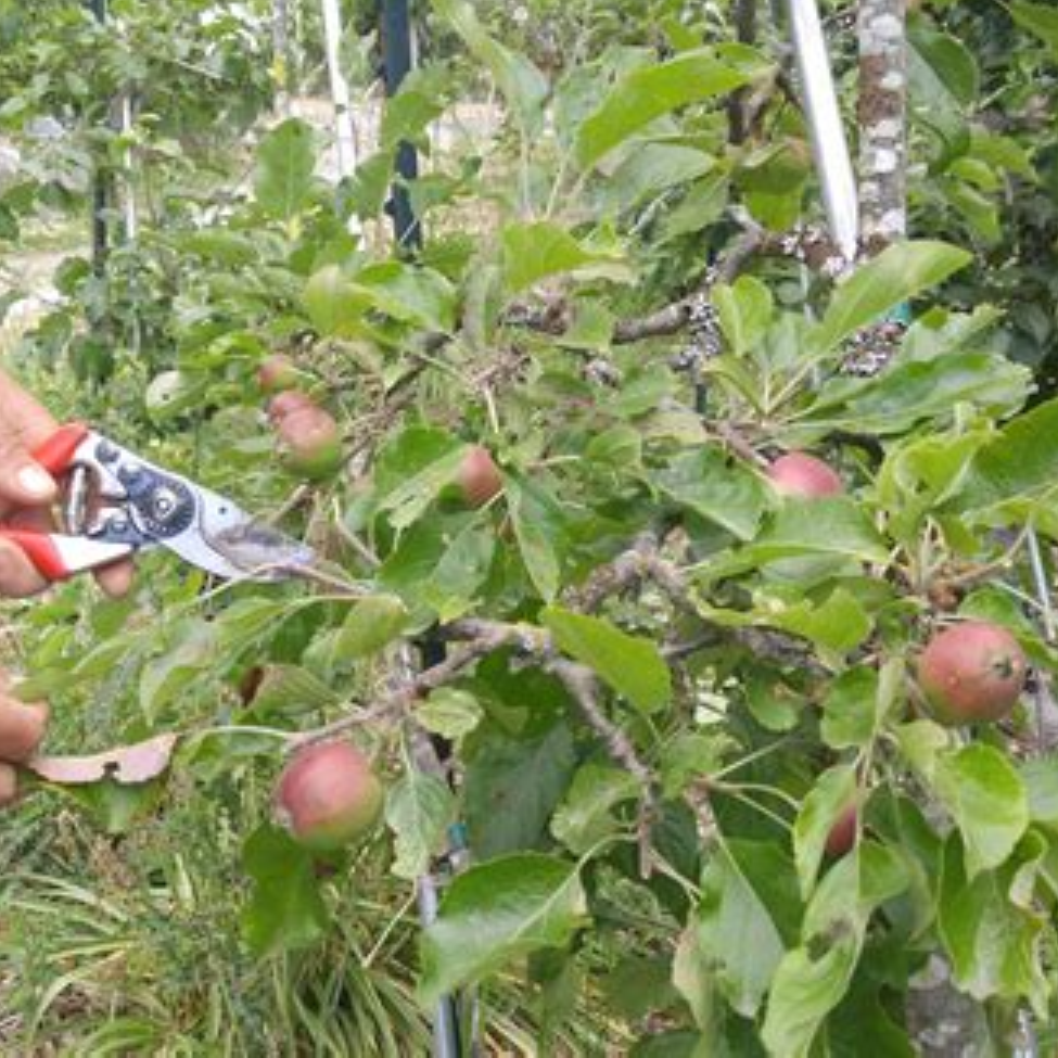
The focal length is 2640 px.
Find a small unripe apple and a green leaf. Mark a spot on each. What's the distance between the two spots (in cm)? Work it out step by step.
Small unripe apple: at (327, 795), depth ≈ 94.7 cm
Green leaf: at (916, 395), depth ≈ 99.1 cm
Difference in the image plane ≈ 26.3 cm
Depth difference = 99.1 - 94.7 = 4.4 cm
Straight-line distance = sqrt(difference in the image plane^2 + depth difference^2) = sqrt(26.3^2 + 4.4^2) = 26.7 cm
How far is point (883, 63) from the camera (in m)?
1.103
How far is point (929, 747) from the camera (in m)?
0.849
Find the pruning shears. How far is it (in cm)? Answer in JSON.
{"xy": [89, 509], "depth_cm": 119.7}
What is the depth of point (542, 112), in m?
1.089
